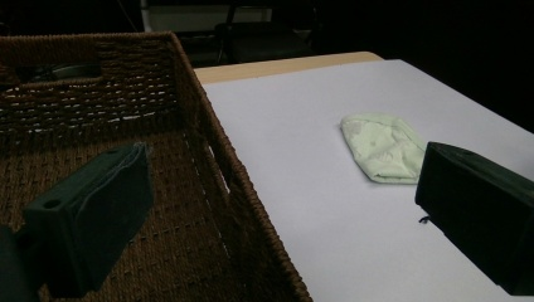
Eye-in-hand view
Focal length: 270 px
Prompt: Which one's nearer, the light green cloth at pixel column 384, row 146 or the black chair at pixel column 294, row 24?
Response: Should be the light green cloth.

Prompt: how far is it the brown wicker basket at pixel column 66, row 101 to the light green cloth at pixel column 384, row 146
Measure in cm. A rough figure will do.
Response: It's about 41 centimeters.

